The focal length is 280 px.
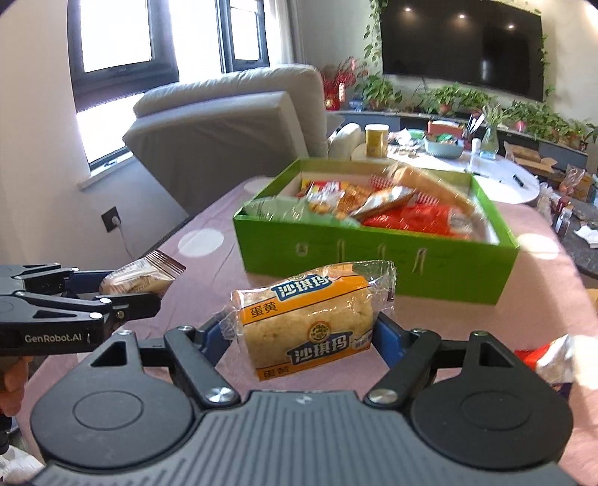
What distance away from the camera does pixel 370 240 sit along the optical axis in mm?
235

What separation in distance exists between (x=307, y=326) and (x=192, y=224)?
1.192 feet

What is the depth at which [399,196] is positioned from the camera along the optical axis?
9.96 inches

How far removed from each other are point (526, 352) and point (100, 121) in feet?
4.793

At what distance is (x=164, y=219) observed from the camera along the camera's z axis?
1284 mm

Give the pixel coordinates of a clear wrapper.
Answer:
(310, 318)

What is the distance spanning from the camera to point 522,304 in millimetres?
219

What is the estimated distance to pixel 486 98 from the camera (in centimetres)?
174.3

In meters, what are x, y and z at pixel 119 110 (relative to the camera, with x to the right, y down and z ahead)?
(-0.852, -0.645, 0.970)

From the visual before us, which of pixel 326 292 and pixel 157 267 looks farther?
pixel 157 267

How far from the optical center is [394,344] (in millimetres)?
97

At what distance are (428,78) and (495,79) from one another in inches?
25.52

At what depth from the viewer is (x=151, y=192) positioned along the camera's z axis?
1168 mm

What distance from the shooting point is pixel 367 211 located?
0.848 ft

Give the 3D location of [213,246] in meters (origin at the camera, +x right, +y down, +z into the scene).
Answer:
(-0.118, -0.002, 0.359)

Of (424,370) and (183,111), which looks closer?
(424,370)

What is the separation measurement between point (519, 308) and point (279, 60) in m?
2.407

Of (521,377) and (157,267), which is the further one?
(157,267)
